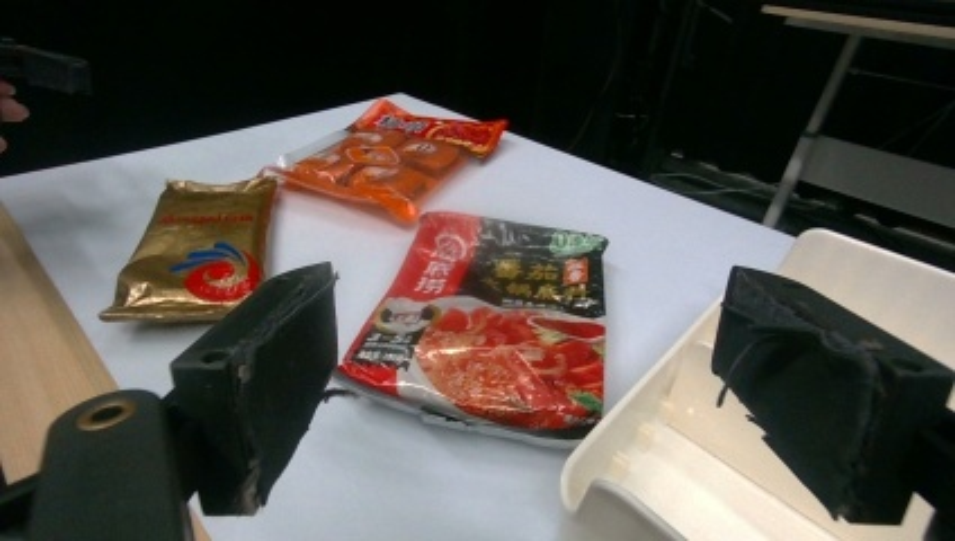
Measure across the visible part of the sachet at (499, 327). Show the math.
True size ≈ 13.8 cm
Edge pixels: (376, 307), (605, 345)
Size in the image = √((605 - 376)² + (345 - 307)²) = 232 px
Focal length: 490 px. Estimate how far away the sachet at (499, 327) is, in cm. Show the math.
Distance = focal length × true size / size in the image = 490 × 13.8 / 232 = 29.1 cm
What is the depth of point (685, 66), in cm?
150.7
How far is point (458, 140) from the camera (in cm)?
58.5
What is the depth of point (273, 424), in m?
0.069
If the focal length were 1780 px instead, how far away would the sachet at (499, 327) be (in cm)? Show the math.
Distance = focal length × true size / size in the image = 1780 × 13.8 / 232 = 105.9 cm
